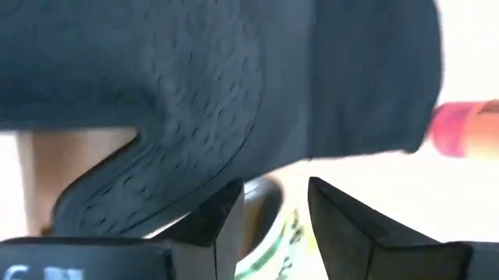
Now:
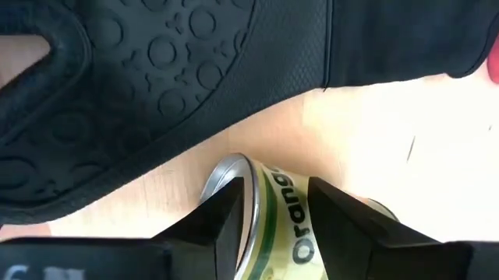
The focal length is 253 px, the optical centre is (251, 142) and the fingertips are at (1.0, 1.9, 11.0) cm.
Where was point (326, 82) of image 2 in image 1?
[309, 153]
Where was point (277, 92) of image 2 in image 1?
[275, 160]
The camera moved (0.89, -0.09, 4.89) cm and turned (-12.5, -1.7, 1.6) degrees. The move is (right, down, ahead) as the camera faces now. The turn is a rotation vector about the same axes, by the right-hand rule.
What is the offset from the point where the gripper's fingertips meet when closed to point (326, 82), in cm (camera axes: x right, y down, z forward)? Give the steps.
Same point in image 1: (309, 153)
Lens distortion: small, but the shift is too small to rely on once the turn is undone
Depth ≈ 13.8 cm
Right of the camera = (x - centre x) * depth / focal length = (326 - 251) * 13.8 / 253 = 4.1 cm
Down from the camera = (y - centre y) * depth / focal length = (82 - 142) * 13.8 / 253 = -3.3 cm
Offset = (right, down, depth) - fingertips = (4.1, -3.3, 13.8) - (1.0, 1.9, 11.0) = (3.1, -5.2, 2.8) cm
If I closed now, would that point be between the fingertips? no
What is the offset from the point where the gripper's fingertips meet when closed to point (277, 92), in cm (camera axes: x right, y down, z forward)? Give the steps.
Same point in image 1: (275, 160)
Lens distortion: small
Without the rotation = (275, 160) rotated by (12.5, 1.7, -1.6) degrees = (283, 104)
Disparity in y = 104 - 92 = 12 px
Pixels from centre = 104 - 142 = -38 px
Depth = (focal length * move down - pixels from centre * move ahead) / disparity = (253 * (-0.09) - (-38) * 4.89) / 12 = (-22.77 - (-185.82)) / 12 = 163.05 / 12 = 13.6 cm
Right of the camera = (x - centre x) * depth / focal length = (277 - 251) * 13.6 / 253 = 1.4 cm
Down from the camera = (y - centre y) * depth / focal length = (92 - 142) * 13.6 / 253 = -2.7 cm
Offset = (right, down, depth) - fingertips = (1.4, -2.7, 13.6) - (1.0, 1.9, 11.0) = (0.4, -4.6, 2.6) cm
If I closed now, would that point be between the fingertips? no
